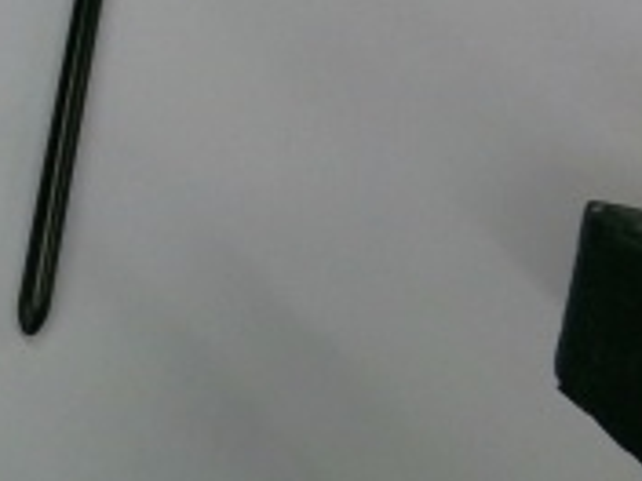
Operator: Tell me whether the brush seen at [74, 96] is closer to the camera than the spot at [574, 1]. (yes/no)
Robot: Yes
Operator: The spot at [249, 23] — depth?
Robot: 21.2 cm
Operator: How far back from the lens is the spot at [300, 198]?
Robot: 20.2 cm
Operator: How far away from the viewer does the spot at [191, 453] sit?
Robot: 17.6 cm
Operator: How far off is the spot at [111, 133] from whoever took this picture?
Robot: 19.1 cm
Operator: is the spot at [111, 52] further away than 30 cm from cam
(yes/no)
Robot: No
